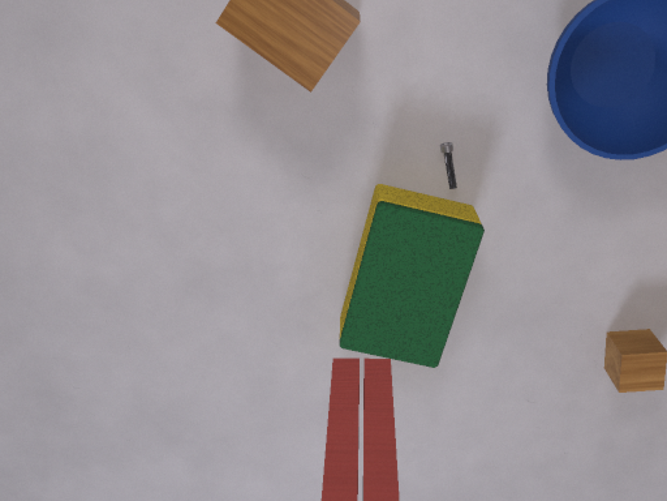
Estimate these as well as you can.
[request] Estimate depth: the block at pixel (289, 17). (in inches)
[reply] 12.8
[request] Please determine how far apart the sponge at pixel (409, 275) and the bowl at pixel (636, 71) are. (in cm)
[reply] 17.6
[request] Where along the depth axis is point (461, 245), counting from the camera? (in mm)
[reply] 396
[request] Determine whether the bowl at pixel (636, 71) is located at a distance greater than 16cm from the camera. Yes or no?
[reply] Yes
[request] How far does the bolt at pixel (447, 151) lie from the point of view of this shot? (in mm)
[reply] 405
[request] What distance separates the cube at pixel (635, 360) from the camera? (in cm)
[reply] 43.5
